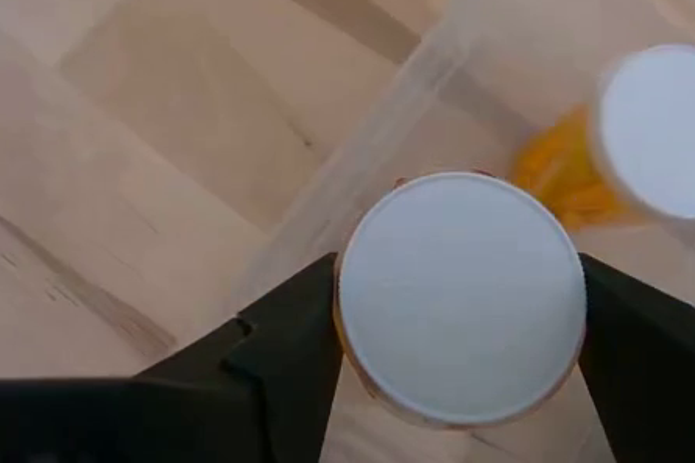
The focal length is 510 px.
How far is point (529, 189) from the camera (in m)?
0.173
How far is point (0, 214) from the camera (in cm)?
16.3
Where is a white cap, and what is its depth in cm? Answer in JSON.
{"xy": [465, 296], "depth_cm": 9.4}
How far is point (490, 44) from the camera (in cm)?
19.4
